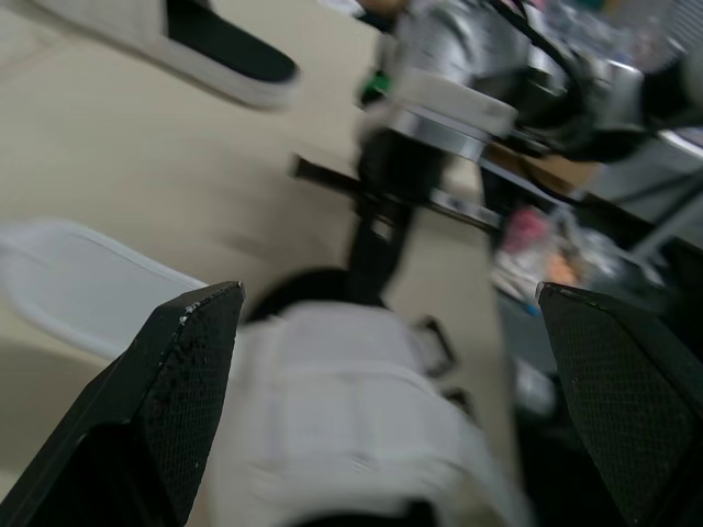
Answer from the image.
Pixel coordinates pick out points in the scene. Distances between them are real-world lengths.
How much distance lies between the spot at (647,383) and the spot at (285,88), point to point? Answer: ~37.9 centimeters
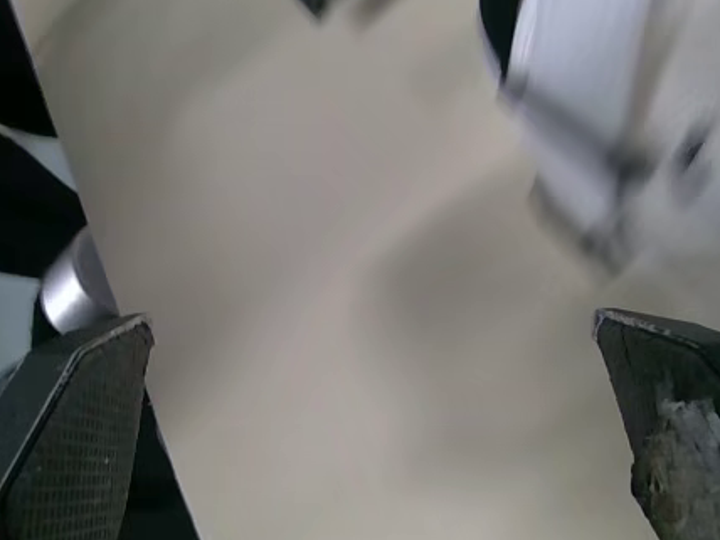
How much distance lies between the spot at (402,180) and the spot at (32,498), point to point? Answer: ~14.9 centimeters
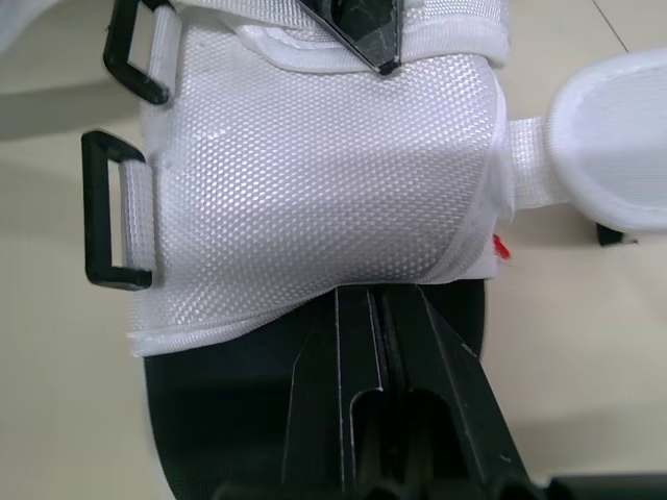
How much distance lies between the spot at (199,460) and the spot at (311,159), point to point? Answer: ~7.6 centimeters
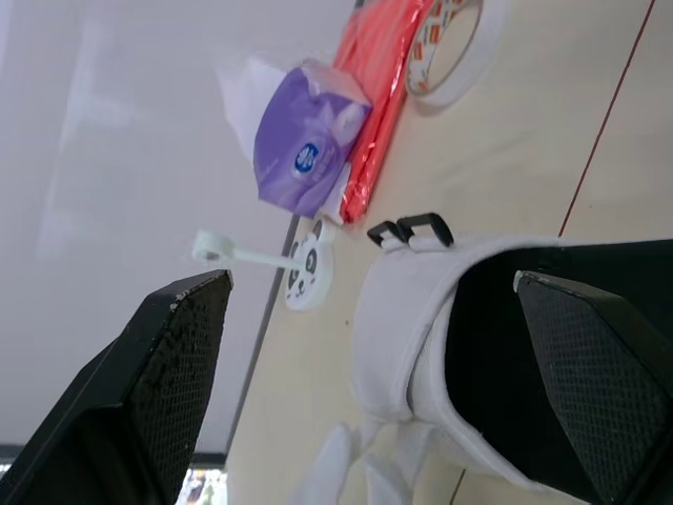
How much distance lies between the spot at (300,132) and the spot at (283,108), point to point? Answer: ~3.9 centimeters
